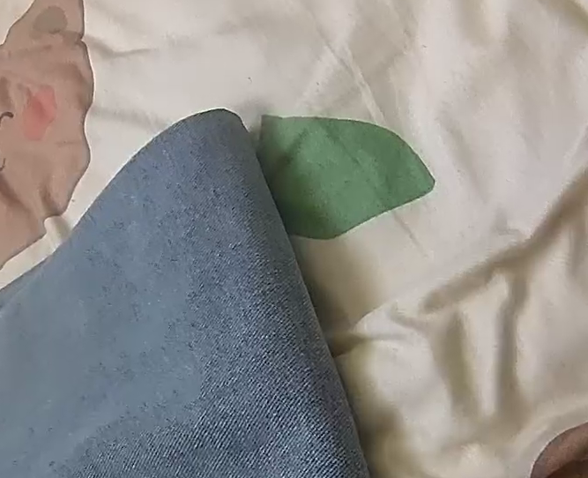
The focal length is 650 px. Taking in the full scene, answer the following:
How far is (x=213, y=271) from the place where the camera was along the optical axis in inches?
9.13

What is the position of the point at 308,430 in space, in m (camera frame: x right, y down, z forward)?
(0.005, 0.061, 0.205)

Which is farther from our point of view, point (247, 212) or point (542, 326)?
point (247, 212)

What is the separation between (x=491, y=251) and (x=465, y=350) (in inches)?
1.23

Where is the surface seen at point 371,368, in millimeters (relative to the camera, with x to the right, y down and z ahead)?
(26, 41, 211)

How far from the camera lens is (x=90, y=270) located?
0.272 m

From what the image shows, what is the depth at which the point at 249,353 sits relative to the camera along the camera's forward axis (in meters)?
0.219

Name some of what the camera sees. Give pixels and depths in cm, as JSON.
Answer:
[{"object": "cream bedsheet", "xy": [476, 53], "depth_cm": 21.8}]

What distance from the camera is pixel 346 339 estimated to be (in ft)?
0.727

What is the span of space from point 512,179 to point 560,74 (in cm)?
4.0

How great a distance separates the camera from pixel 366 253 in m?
0.227

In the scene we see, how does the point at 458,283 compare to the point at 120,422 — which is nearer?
the point at 458,283

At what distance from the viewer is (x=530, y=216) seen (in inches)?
7.61

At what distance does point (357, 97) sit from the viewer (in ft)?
0.797

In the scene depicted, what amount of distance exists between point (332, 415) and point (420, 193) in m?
0.080

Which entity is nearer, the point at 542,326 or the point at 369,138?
the point at 542,326

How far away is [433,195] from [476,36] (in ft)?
0.197

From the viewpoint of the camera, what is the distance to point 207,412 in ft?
0.746
